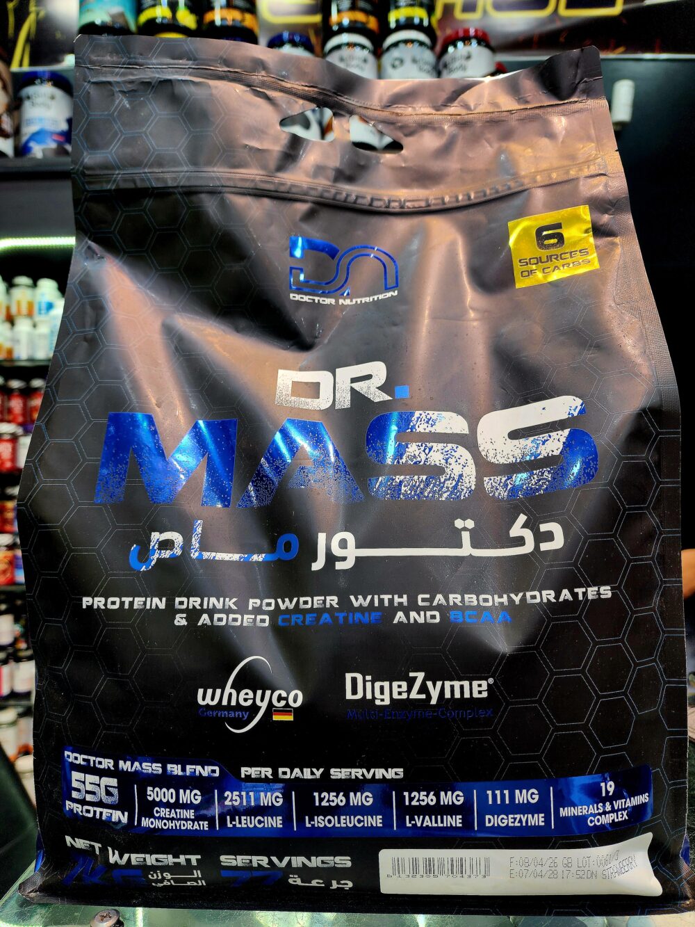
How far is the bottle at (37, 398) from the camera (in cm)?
185.8
